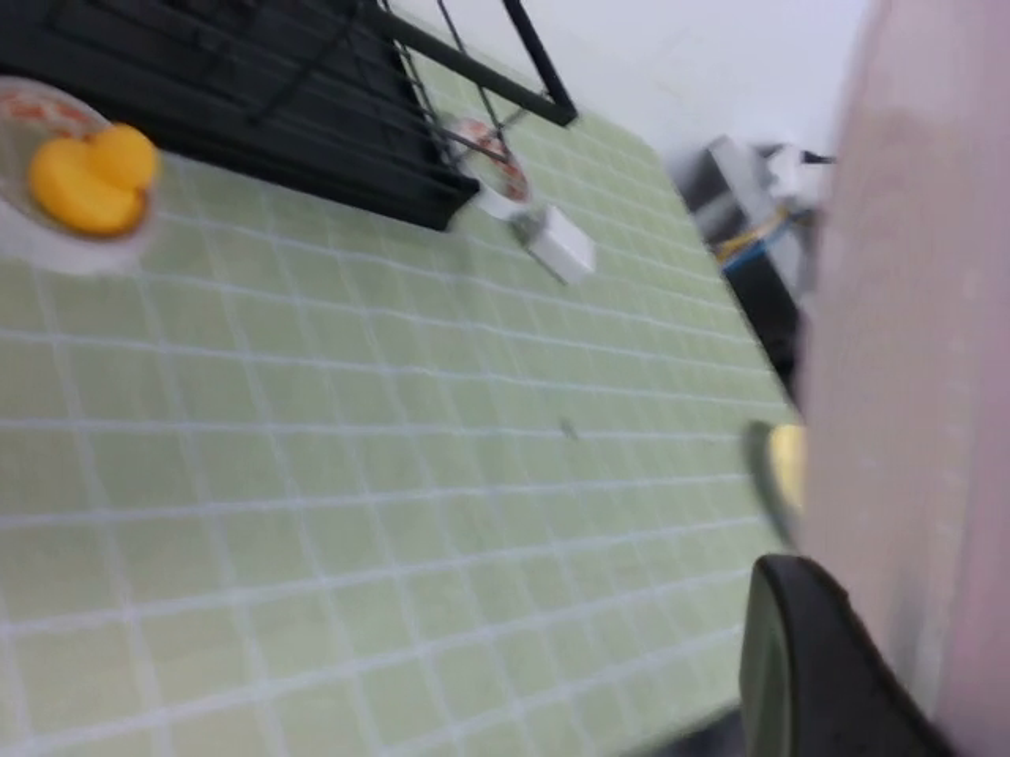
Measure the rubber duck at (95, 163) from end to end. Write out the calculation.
Real span ≈ 4.9 cm
Endpoints: (72, 227), (108, 128)
Apparent span = √((108 − 72)² + (227 − 128)²) = 105 px
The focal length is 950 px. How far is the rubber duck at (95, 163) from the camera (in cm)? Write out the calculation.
Depth = focal length × real span ÷ apparent span = 950 × 4.9 ÷ 105 = 44.3 cm
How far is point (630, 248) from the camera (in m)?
0.947
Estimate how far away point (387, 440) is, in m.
0.524
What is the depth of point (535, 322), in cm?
72.2
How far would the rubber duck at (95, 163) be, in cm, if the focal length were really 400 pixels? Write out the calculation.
Depth = focal length × real span ÷ apparent span = 400 × 4.9 ÷ 105 = 18.7 cm
